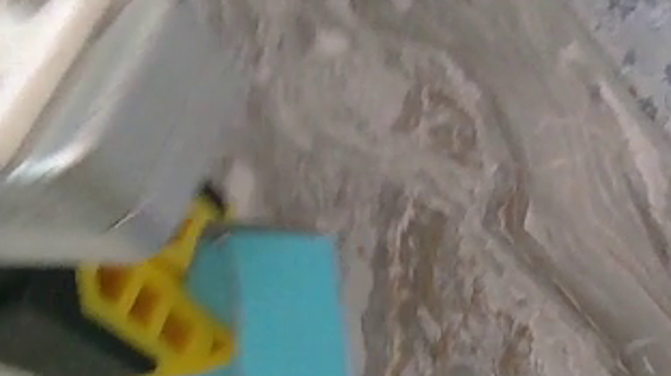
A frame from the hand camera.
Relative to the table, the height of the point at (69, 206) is 17.9 cm.
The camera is 29.1 cm above the table.
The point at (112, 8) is 19.3 cm above the table.
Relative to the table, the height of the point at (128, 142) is 18.8 cm.
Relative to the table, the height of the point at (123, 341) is 10.7 cm.
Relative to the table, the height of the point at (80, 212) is 17.8 cm.
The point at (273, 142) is 0.0 cm above the table.
